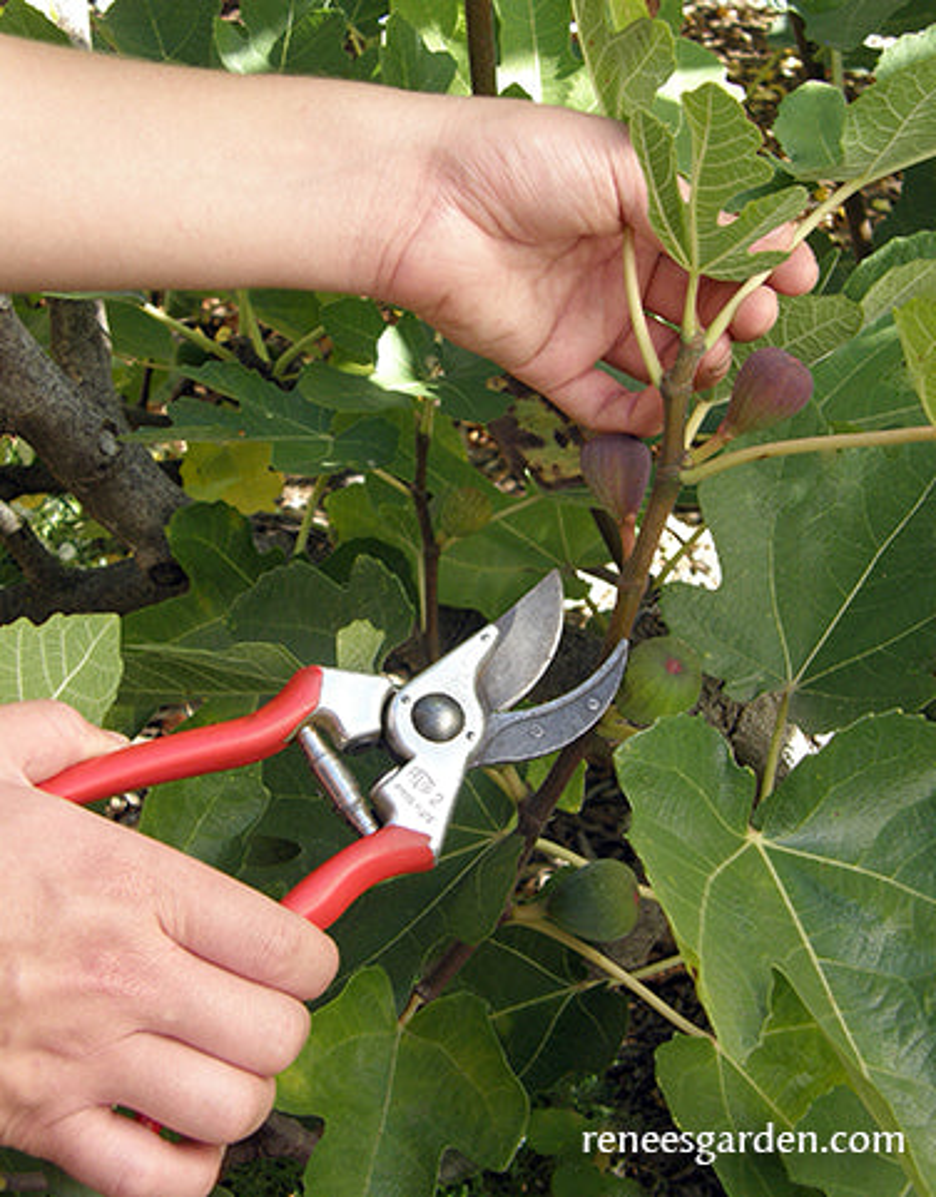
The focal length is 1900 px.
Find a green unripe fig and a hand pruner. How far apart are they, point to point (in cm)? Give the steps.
Green unripe fig: pixel (593, 899), depth ≈ 67.8 cm
Hand pruner: pixel (392, 722), depth ≈ 63.2 cm
Gap in the image plane ≈ 9.6 cm
Depth gap = 67.8 − 63.2 = 4.6 cm
Total distance = √(gap in the image plane² + depth gap²) = √(9.6² + 4.6²) = 10.6 cm
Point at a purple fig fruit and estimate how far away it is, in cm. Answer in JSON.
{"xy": [765, 391], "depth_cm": 58.8}
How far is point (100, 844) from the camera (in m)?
0.523
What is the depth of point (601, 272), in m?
0.676
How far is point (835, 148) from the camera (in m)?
0.584
